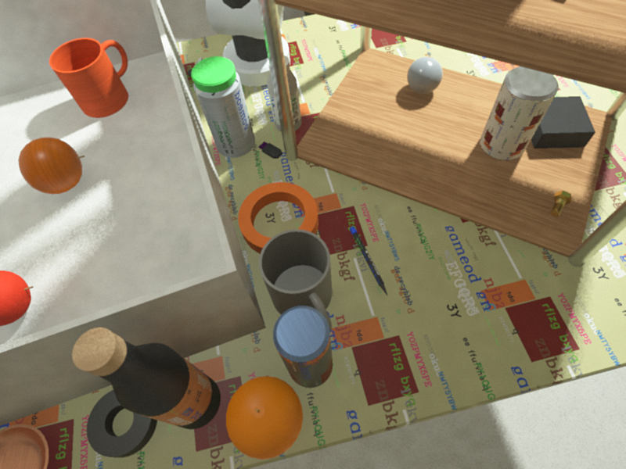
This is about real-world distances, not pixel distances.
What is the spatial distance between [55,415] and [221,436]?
0.199 meters

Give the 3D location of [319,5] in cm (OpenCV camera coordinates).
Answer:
(0.7, -23.6, 43.5)

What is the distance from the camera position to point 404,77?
2.407 feet

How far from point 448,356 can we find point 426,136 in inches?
13.40

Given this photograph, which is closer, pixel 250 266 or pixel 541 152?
pixel 250 266

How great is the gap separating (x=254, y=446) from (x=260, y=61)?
0.601 meters

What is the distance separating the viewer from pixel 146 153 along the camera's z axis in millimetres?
685

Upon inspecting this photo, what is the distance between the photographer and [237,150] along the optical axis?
0.653 meters

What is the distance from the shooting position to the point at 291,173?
2.136 ft

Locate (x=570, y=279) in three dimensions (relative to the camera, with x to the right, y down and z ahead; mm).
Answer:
(326, 57, 538)

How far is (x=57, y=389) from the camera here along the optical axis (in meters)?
0.463

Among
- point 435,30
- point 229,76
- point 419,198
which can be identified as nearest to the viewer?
point 435,30

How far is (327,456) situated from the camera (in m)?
1.104

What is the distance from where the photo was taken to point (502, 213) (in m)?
0.586

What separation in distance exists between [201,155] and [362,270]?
0.827 ft

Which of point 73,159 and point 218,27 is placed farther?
point 218,27

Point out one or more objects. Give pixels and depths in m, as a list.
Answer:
- jar (224, 105): 0.575 m
- box (564, 125): 0.615 m
- can (304, 345): 0.382 m

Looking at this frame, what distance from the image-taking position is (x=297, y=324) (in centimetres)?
39.3
